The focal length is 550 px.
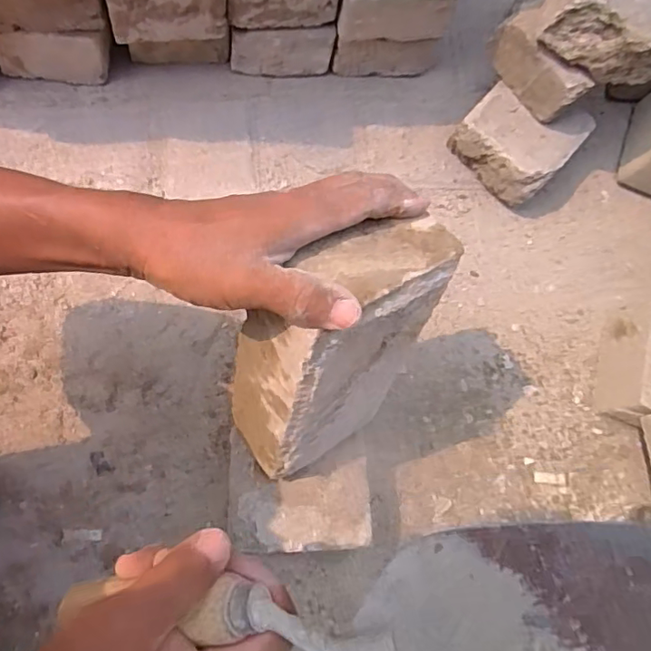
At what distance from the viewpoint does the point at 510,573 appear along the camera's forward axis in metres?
0.209

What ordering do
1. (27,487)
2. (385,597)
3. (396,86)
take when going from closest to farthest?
(385,597), (27,487), (396,86)

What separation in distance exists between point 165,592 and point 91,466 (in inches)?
11.69

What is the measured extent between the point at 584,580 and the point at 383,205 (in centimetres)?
18.4

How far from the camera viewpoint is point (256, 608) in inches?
8.77

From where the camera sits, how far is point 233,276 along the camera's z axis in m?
0.251

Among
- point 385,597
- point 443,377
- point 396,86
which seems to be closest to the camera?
point 385,597

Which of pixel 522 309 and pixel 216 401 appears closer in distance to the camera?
pixel 216 401

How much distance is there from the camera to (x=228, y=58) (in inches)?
22.66

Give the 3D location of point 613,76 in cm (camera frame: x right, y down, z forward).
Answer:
(24.4, -21.4, 51.4)

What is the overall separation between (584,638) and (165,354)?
1.355 ft

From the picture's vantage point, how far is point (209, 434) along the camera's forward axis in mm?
502

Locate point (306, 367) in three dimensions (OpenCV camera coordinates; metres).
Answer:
(-0.011, 0.022, 0.292)

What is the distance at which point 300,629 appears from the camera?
8.92 inches

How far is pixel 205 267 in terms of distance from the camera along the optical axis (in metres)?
0.252

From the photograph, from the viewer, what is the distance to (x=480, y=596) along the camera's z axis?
0.687 feet

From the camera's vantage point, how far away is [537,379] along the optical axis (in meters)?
0.578

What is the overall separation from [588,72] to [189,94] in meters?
0.375

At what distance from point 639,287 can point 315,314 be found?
0.491 m

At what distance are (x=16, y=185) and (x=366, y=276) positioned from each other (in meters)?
0.184

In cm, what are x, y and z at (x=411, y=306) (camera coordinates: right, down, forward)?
(4.4, -1.0, 30.2)

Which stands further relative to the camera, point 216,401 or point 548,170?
point 548,170
